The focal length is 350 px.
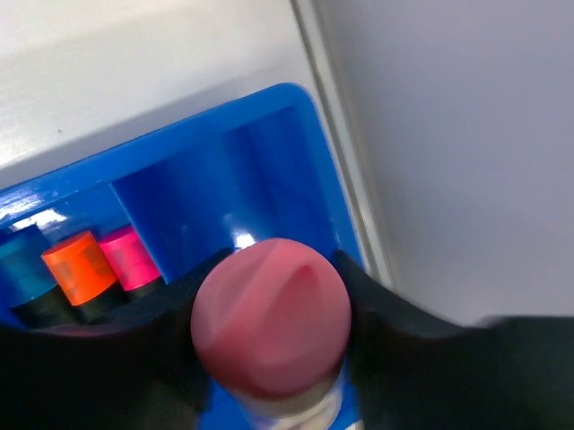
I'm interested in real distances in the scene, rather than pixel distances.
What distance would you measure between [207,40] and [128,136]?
0.237ft

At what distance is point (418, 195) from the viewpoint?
27.5 centimetres

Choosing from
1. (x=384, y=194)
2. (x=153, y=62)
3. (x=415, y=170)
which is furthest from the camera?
(x=384, y=194)

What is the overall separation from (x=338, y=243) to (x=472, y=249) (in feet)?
0.437

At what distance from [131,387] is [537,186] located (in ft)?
0.670

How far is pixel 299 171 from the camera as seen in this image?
0.177 meters

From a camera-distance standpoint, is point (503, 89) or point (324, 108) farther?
point (324, 108)

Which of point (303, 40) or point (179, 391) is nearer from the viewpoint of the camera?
point (179, 391)

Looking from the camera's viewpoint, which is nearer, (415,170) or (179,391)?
(179,391)

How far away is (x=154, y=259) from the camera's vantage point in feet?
0.651

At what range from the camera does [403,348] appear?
53 mm

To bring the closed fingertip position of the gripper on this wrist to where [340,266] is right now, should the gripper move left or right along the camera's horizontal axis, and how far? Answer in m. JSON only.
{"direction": "right", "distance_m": 0.022}

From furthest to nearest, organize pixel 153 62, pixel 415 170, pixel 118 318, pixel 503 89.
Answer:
pixel 415 170 → pixel 153 62 → pixel 503 89 → pixel 118 318

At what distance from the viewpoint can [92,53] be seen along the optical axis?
7.25 inches

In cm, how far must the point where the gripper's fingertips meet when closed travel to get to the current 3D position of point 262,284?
5.7

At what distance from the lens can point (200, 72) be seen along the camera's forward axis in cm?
20.6

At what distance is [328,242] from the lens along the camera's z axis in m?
0.183

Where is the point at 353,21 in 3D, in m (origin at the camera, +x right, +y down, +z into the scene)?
(0.040, -0.129, 0.236)

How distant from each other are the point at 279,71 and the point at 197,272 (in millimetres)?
157

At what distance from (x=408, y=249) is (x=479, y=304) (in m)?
0.069

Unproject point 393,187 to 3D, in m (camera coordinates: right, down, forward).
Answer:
(0.079, -0.020, 0.284)

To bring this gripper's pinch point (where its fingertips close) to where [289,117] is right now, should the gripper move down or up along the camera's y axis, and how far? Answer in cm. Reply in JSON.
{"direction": "up", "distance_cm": 6.2}

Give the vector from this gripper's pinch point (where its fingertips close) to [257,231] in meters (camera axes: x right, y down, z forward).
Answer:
(-0.019, -0.006, 0.092)

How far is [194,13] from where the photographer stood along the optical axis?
19.9 centimetres

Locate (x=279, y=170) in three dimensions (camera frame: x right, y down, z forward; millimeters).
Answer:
(-9, -24, 204)

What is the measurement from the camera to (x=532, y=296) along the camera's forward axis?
0.731ft

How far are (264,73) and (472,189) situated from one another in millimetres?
152
